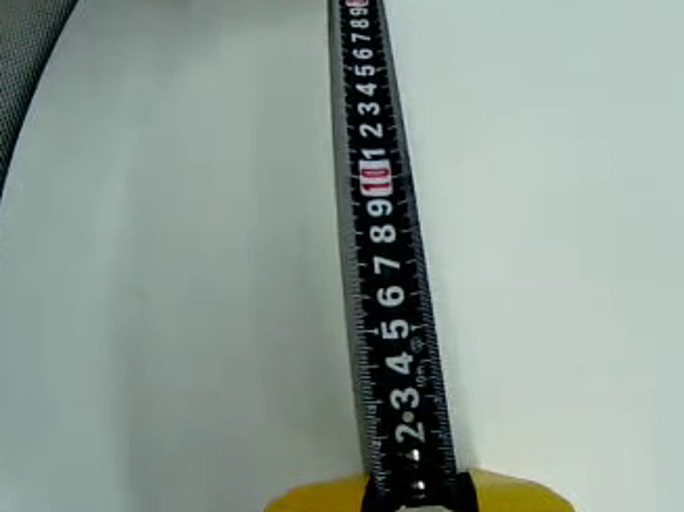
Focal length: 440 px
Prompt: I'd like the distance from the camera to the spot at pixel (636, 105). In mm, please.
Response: 151 millimeters

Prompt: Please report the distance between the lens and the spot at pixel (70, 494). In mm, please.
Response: 139 millimeters

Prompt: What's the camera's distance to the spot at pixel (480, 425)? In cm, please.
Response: 12.5 centimeters

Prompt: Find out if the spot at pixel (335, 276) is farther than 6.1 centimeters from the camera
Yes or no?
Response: Yes

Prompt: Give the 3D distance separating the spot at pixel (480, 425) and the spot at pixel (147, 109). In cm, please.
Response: 19.5 centimeters

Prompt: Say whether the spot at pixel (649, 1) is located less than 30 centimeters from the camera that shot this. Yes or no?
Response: Yes

